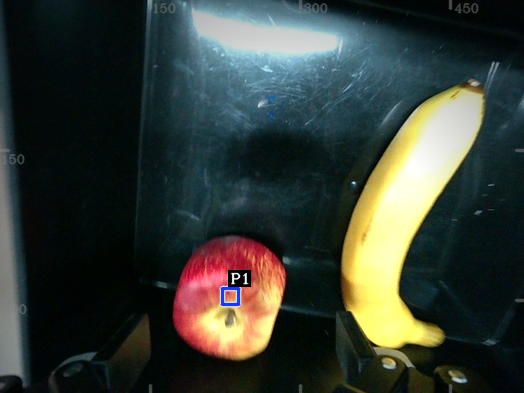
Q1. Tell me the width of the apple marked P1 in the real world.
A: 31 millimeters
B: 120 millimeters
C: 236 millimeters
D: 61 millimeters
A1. D: 61 millimeters

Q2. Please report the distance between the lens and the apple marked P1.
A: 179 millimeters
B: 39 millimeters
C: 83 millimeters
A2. A: 179 millimeters

